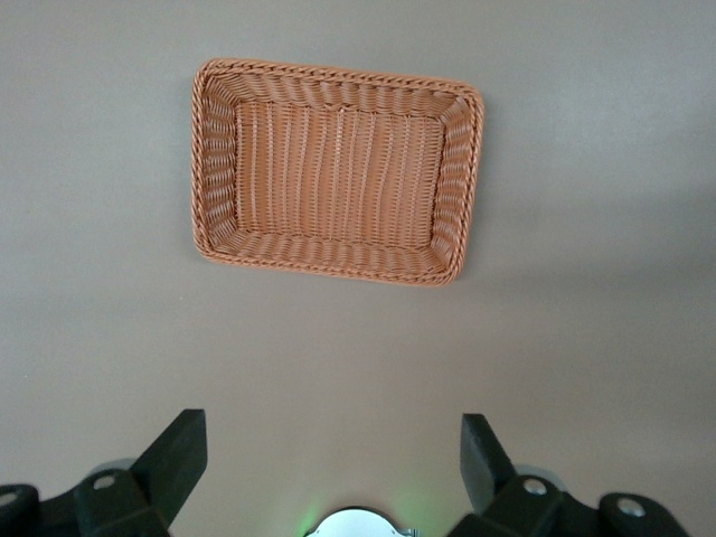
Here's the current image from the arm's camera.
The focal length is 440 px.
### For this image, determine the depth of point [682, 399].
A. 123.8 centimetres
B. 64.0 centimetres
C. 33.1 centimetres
B

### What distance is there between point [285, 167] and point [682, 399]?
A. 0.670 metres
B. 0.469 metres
A

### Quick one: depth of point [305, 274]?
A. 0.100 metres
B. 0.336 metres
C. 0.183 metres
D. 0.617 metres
D

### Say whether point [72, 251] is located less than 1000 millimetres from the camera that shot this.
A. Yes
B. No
A

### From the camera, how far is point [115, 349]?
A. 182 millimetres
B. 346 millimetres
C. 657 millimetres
C

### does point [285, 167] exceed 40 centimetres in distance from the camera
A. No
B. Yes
B

